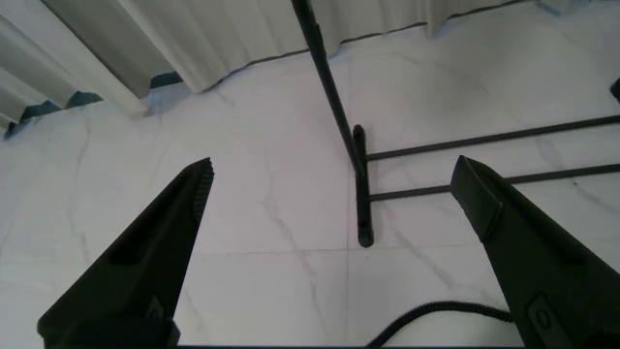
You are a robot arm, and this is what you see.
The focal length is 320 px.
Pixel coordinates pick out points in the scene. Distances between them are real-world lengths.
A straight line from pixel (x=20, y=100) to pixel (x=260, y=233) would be 1686 millimeters long.
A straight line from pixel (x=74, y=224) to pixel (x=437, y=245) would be 1298 millimeters long.
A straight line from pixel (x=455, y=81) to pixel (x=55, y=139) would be 1832 millimeters long.
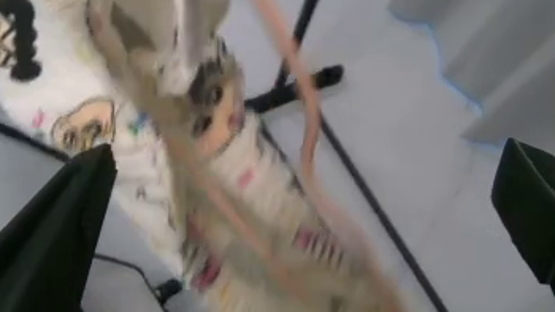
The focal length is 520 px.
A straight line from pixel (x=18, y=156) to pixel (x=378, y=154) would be 808 millimeters long.
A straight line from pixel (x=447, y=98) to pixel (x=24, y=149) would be 1023 millimeters long.
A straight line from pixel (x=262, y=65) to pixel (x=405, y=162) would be 422 millimeters long.
